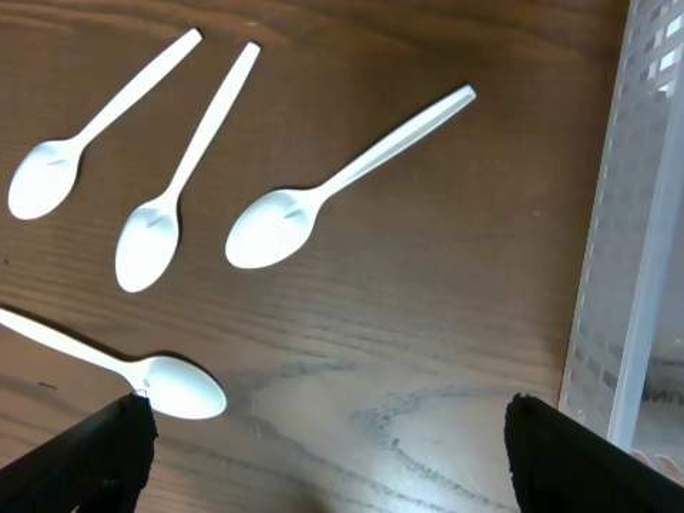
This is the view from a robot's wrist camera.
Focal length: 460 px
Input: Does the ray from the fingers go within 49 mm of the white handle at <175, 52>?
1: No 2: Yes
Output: 1
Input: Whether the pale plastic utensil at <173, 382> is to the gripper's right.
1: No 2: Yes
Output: 1
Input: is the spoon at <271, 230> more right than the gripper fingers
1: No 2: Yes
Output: 1
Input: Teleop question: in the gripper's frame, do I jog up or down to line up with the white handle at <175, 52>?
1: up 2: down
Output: 1
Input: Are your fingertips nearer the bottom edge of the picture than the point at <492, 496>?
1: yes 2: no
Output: 2
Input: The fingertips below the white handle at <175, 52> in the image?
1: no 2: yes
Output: 2
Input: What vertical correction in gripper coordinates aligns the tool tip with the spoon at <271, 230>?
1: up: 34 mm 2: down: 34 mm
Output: 2
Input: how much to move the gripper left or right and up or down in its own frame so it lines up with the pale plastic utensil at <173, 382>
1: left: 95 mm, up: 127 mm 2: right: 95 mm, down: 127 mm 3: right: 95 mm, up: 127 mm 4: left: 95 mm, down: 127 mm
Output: 4
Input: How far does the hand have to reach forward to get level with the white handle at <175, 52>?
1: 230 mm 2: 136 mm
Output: 1
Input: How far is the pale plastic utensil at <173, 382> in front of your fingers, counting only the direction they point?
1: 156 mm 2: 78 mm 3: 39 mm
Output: 1
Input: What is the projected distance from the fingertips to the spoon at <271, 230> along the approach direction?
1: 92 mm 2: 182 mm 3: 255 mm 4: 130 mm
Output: 2
